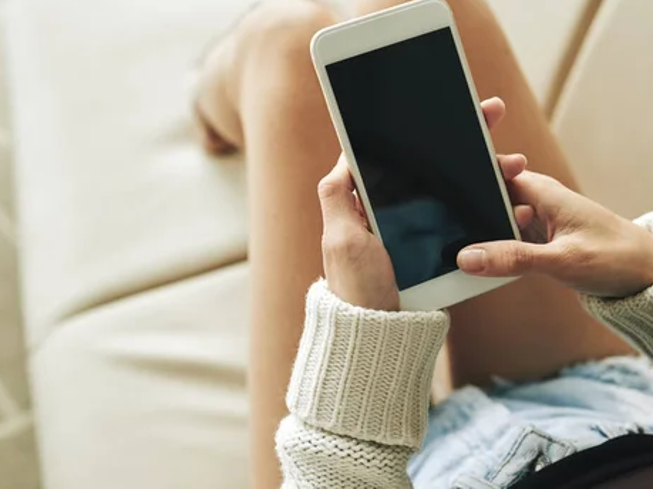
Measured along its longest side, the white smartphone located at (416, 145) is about 15 cm.
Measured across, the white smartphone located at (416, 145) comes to 7 cm.
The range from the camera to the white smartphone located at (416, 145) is 62 cm.
